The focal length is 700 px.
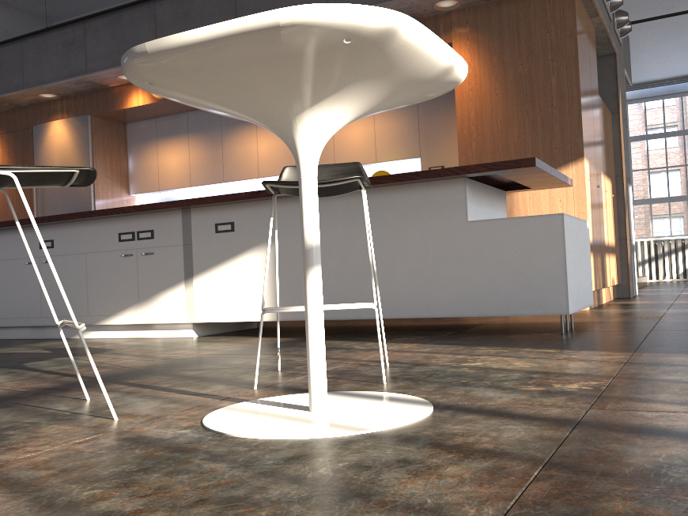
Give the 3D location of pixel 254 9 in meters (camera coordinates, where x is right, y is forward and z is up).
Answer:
(-0.85, 6.67, 2.36)

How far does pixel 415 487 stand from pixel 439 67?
1092mm

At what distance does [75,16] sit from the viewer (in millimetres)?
9247

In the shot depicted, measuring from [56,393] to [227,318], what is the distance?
2268 millimetres

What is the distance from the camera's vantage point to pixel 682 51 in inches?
468

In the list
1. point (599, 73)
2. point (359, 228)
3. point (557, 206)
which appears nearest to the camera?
point (359, 228)

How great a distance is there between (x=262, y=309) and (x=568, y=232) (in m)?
2.10

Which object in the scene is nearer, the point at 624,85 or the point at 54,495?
the point at 54,495

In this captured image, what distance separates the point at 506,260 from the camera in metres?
3.91

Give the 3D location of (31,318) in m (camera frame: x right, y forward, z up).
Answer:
(-2.52, 5.70, -0.49)

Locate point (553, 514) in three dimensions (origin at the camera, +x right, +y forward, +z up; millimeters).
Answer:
(310, 1024, -378)

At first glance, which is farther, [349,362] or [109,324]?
[109,324]

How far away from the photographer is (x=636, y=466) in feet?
4.06

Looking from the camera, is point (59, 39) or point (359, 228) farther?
point (59, 39)

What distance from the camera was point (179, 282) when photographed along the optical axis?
4989 mm

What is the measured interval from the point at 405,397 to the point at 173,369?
1.42 meters

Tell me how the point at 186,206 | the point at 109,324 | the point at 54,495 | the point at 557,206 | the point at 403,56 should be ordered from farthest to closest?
the point at 557,206, the point at 109,324, the point at 186,206, the point at 403,56, the point at 54,495

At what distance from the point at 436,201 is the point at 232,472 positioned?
2.95 metres

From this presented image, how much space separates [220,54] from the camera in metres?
1.62

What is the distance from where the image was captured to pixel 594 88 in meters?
6.53

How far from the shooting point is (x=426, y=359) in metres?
3.00

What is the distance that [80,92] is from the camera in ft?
27.3

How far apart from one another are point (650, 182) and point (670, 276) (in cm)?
197
